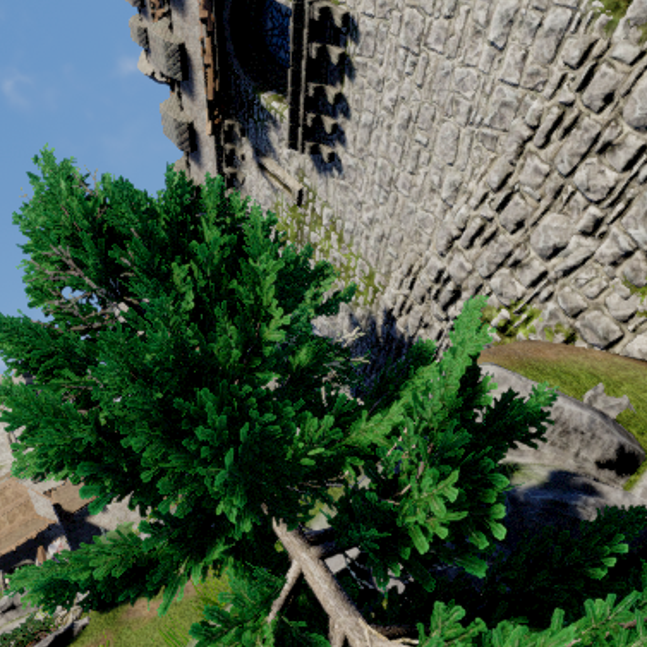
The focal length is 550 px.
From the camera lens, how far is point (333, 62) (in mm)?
12084

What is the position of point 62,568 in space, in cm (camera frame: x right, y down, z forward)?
(-169, 155, 358)

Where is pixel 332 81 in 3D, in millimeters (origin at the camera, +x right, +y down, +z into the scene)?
(185, -5911, 12827)

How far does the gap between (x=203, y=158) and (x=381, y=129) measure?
987cm

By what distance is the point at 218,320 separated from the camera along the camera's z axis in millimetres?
4216

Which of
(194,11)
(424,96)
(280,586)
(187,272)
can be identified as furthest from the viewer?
(194,11)

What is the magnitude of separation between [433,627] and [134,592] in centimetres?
186

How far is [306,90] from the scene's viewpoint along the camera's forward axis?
514 inches

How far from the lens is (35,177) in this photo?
5585 millimetres

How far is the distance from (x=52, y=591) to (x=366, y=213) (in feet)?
39.1

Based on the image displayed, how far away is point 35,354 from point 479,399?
3128 mm

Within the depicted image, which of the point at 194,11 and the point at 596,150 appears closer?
the point at 596,150

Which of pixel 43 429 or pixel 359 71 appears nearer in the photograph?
pixel 43 429

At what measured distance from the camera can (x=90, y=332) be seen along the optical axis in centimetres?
439

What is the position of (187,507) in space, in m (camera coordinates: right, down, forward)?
(-0.75, 0.97, 3.03)

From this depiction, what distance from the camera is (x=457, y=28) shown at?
958cm

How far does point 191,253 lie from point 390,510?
2.26 metres

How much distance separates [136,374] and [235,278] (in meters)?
1.71

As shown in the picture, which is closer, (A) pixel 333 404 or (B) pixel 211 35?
(A) pixel 333 404

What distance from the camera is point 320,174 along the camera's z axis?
15208 mm

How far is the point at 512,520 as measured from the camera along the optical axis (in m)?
6.84

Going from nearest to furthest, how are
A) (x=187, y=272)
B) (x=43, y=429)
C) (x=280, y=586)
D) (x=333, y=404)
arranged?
1. (x=43, y=429)
2. (x=280, y=586)
3. (x=187, y=272)
4. (x=333, y=404)

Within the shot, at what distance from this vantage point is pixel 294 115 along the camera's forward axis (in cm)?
1383
